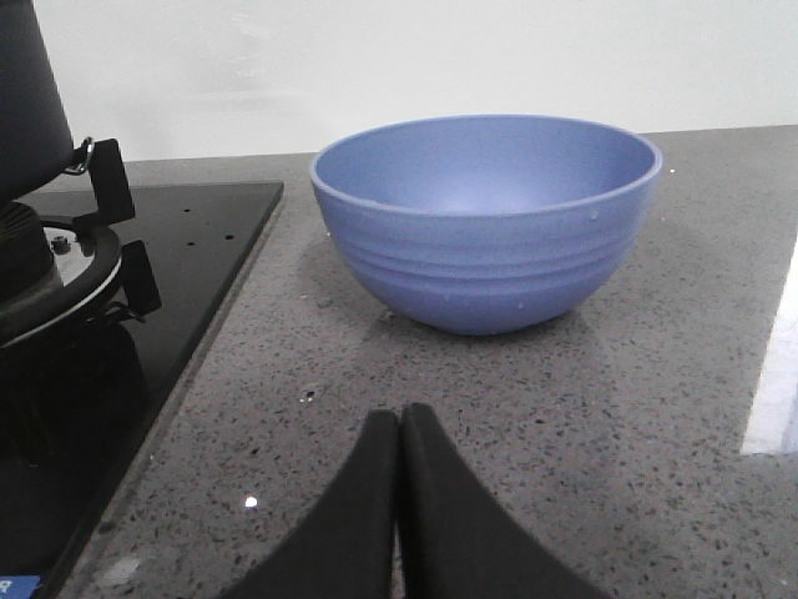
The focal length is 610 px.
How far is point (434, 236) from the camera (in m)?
0.208
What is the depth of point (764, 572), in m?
0.165
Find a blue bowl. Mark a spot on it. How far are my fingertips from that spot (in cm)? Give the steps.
Where the fingertips would meet: at (407, 452), depth ≈ 11.7 cm
Blue bowl: at (480, 225), depth ≈ 20.1 cm
Forward = object depth - fingertip depth = 20.1 - 11.7 = 8.4 cm
Right of the fingertips ≈ 2.5 cm
Down from the fingertips ≈ -5.2 cm
Distance = √(forward² + right² + down²) = √(8.4² + 2.5² + (-5.2)²) = 10.2 cm
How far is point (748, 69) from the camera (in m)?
0.554
